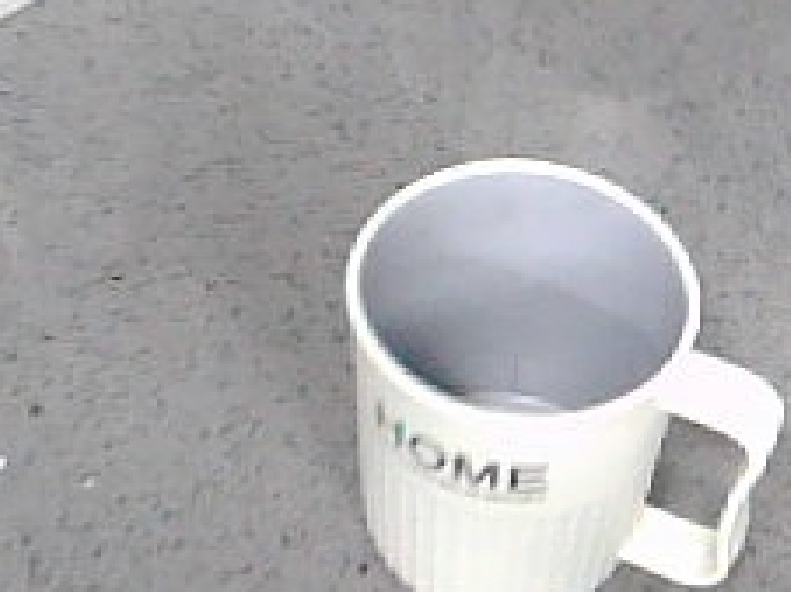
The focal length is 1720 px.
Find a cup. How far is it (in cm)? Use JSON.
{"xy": [519, 303], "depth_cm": 45.1}
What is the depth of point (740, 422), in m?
0.405
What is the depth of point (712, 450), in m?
0.496
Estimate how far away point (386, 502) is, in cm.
42.8
